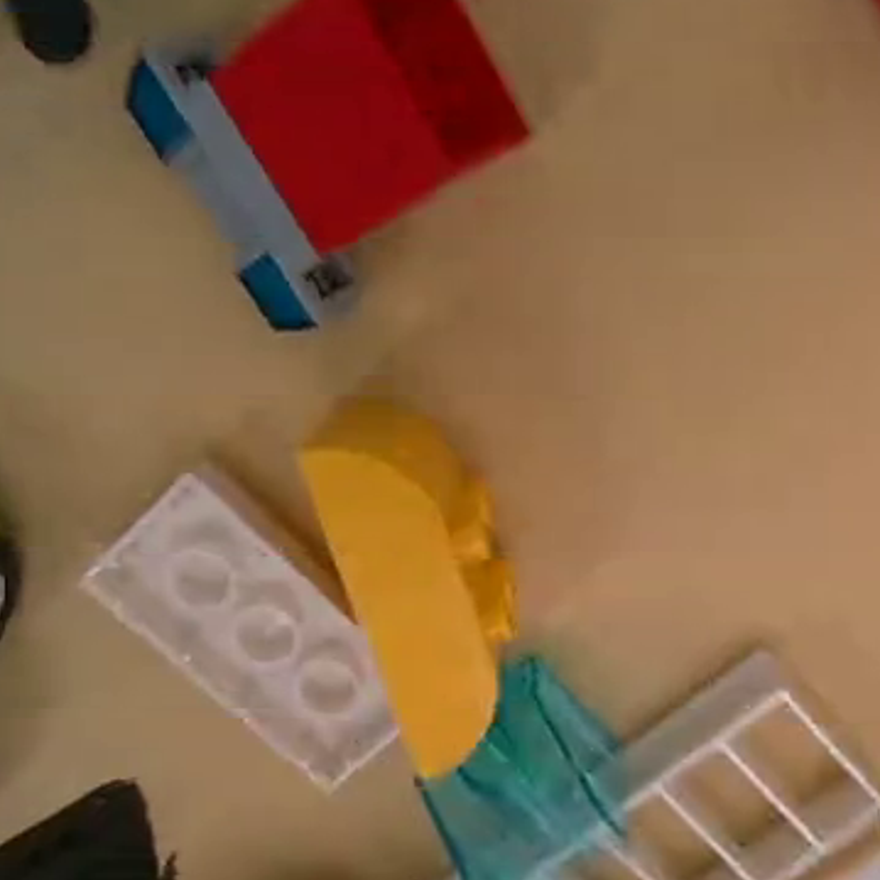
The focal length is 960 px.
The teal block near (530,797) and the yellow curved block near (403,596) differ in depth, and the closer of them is the yellow curved block.
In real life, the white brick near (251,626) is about 2.5 inches long.
